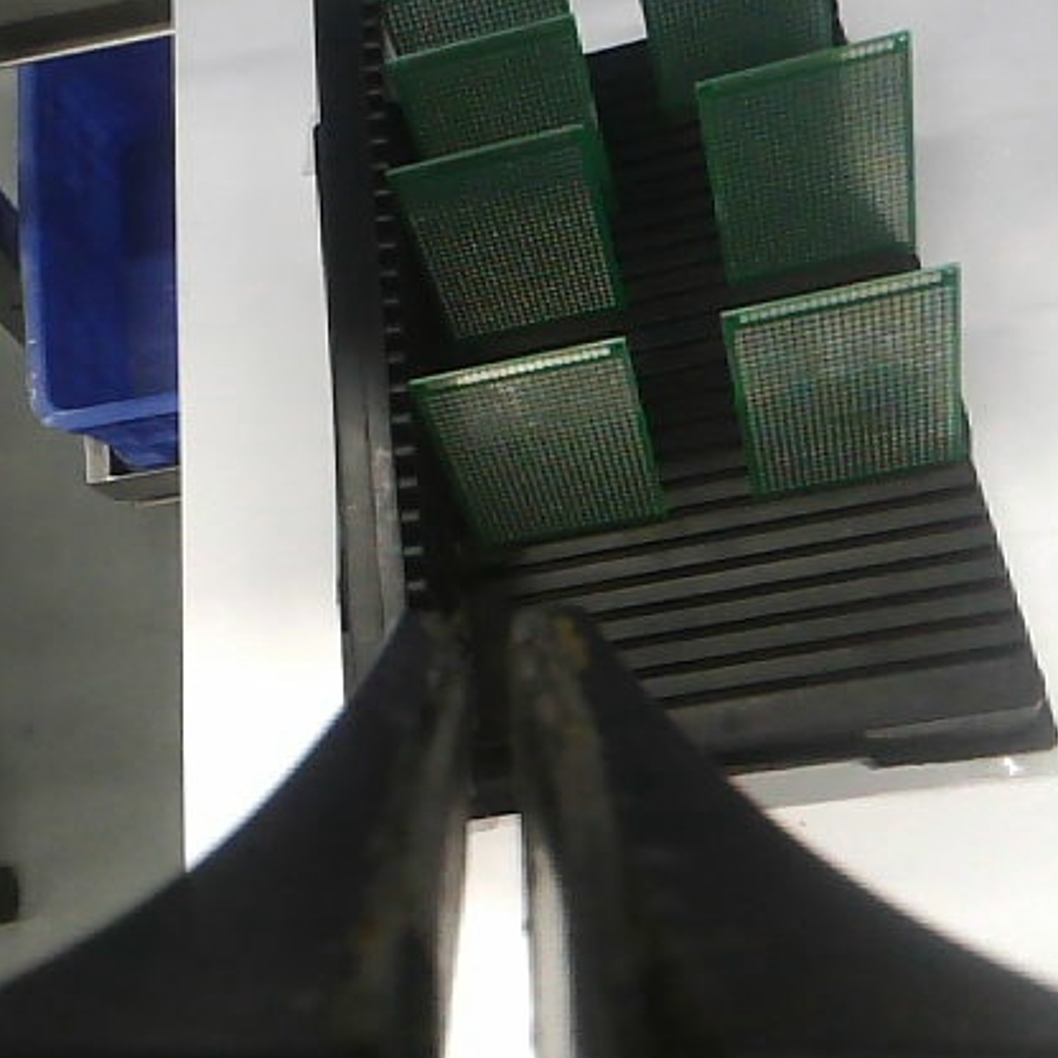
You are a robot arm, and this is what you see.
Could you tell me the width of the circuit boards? Approximately 5.8 cm.
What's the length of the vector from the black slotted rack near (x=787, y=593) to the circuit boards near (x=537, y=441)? Approximately 8.5 cm.
